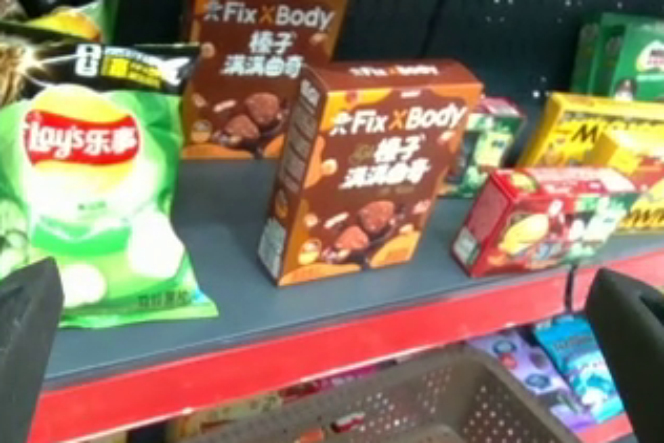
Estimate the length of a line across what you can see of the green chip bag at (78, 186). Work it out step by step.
Actual size ~ 19.2 cm
Endpoints: (69, 41), (88, 326)
Size in the image = sqrt((88 - 69)**2 + (326 - 41)**2) = 286 px
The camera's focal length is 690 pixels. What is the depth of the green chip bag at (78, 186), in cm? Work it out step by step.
Distance = focal length * actual size / size in the image = 690 * 19.2 / 286 = 46.3 cm
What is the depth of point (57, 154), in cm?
45.1
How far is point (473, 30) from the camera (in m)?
0.81
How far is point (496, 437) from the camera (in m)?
0.64
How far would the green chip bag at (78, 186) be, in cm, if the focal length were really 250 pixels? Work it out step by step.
Distance = focal length * actual size / size in the image = 250 * 19.2 / 286 = 16.8 cm
